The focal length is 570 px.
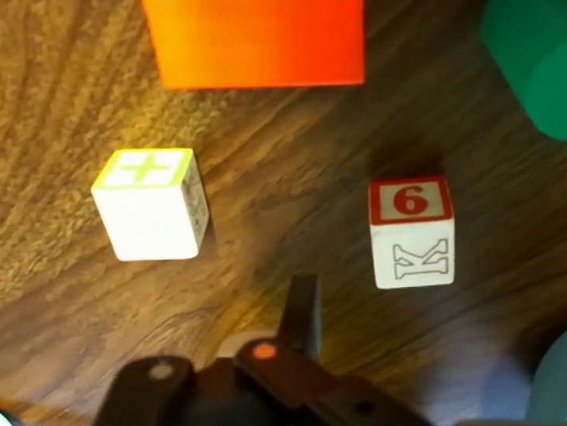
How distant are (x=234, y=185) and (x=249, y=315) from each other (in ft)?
0.232

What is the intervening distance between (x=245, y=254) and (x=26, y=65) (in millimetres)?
104

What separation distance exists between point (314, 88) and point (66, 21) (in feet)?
0.269

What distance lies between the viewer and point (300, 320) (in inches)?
5.10

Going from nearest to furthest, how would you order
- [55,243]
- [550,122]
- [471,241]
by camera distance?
1. [550,122]
2. [471,241]
3. [55,243]

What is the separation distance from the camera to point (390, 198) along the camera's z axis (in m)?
0.208

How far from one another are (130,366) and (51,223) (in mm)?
151

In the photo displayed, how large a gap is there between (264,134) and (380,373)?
0.471 feet

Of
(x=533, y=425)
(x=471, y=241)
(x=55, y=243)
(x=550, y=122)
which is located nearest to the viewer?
(x=533, y=425)

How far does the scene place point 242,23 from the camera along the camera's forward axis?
0.163m

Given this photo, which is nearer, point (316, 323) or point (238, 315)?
point (316, 323)

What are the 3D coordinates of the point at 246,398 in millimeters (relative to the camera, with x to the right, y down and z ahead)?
(-7, 36, 112)

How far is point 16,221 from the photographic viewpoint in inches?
9.80

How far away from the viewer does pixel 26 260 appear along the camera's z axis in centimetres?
26.1

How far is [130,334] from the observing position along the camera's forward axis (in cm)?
28.3

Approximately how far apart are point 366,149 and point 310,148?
2.1 cm

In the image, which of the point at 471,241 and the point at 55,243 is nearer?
the point at 471,241

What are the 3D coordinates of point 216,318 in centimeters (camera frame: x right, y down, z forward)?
(-3.1, 4.9, 27.2)

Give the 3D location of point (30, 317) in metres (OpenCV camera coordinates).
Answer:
(-0.115, 0.048, 0.281)

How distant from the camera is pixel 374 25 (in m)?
0.188

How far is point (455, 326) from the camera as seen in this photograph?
0.263m

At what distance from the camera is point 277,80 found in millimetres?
171
